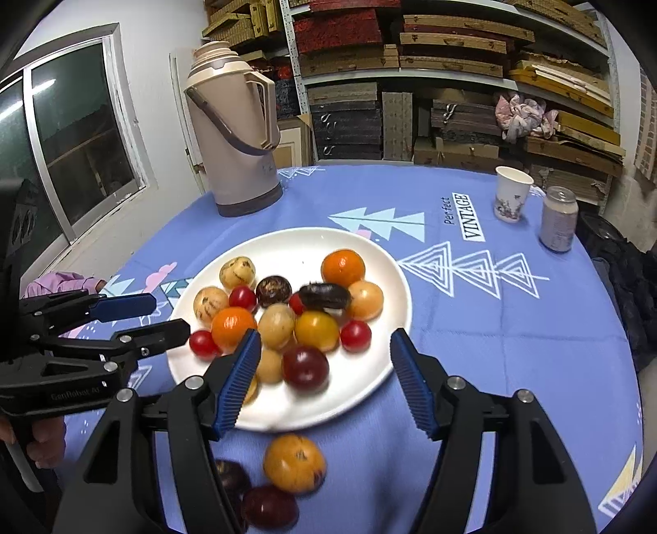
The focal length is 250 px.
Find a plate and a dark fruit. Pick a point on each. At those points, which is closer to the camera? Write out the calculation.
Plate: pixel (292, 253), depth ≈ 33.9 cm
Dark fruit: pixel (304, 366), depth ≈ 17.9 cm
Depths: 17.9 < 33.9
Closer: dark fruit
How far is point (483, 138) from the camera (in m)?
0.97
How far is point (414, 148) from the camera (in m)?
1.20
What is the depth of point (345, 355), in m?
0.22
